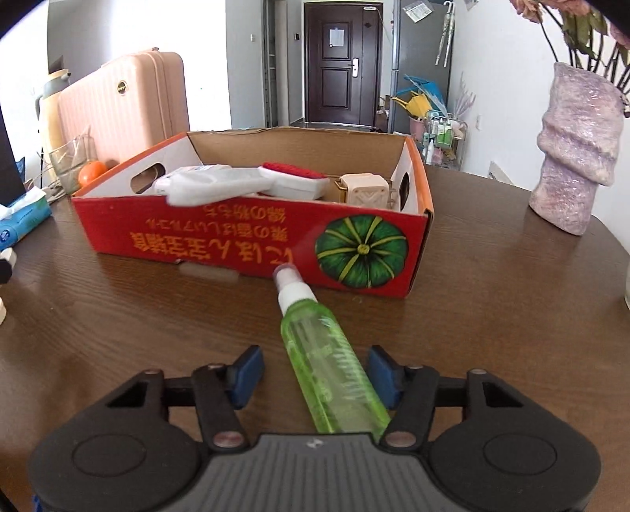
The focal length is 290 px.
pixel x=396, y=93 vs pixel x=503, y=207 farther: pixel x=396, y=93
distance from camera to pixel x=270, y=290 (millimeters): 213
d(pixel x=255, y=125, pixel x=503, y=207) (millimeters): 3235
sensor-to-pixel x=397, y=322 distance (millimeters): 190
